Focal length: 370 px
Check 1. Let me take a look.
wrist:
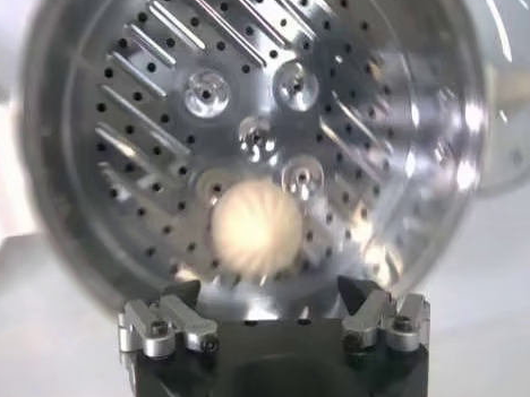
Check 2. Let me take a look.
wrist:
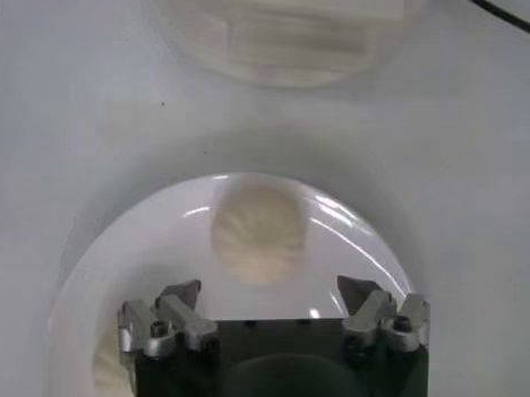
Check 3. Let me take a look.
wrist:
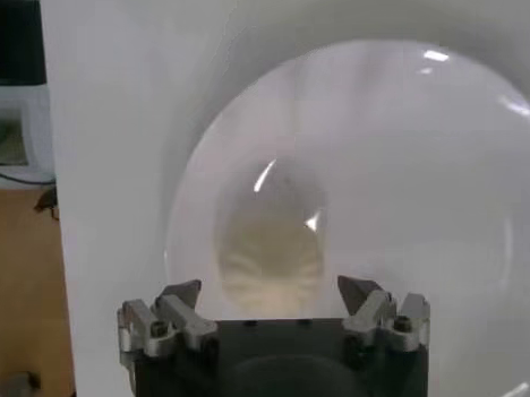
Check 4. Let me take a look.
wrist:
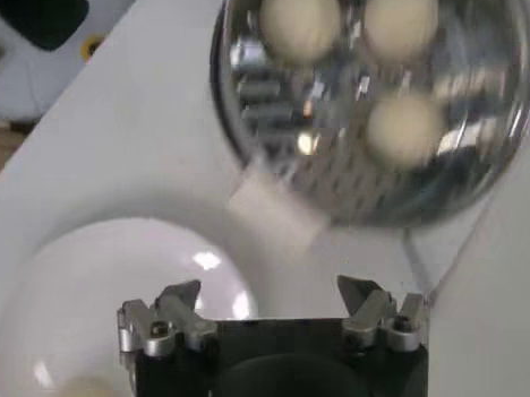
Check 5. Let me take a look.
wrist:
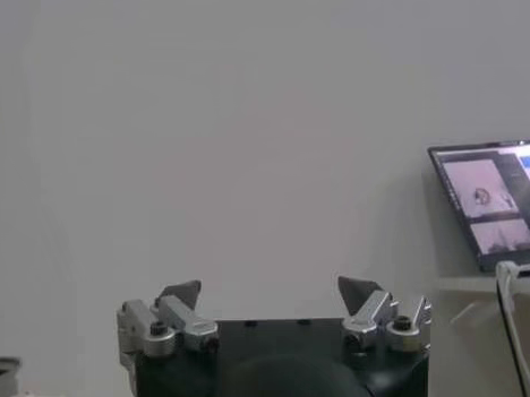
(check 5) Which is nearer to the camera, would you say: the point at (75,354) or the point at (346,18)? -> In the comparison between the point at (75,354) and the point at (346,18), the closer to the camera is the point at (75,354).
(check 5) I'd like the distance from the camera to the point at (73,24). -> The image puts the point at (73,24) at a depth of 67.9 cm.
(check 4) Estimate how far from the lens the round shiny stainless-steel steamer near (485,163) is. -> The camera sees the round shiny stainless-steel steamer near (485,163) at a depth of 34.5 cm.
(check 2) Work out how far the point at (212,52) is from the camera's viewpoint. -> In camera coordinates, the point at (212,52) has a depth of 35.7 cm.
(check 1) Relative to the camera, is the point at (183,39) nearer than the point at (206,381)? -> No
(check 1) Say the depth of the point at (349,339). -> The depth of the point at (349,339) is 14.9 cm.
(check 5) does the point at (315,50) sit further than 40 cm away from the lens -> Yes
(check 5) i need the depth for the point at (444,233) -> The distance from the camera to the point at (444,233) is 72.4 cm.
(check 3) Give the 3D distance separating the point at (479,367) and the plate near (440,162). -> The vector from the point at (479,367) to the plate near (440,162) has a length of 17.5 cm.
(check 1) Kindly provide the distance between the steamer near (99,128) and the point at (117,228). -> The actual distance between the steamer near (99,128) and the point at (117,228) is close to 7.6 cm.
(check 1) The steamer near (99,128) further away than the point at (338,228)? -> No
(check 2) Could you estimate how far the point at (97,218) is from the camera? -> The depth of the point at (97,218) is 32.9 cm.
